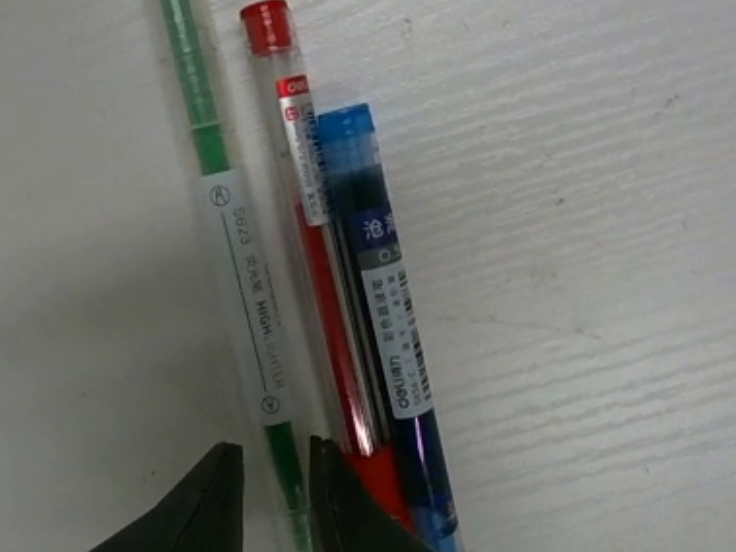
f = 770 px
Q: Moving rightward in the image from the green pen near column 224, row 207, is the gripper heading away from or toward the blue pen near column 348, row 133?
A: Toward
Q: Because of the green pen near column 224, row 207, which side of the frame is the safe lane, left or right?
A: Right
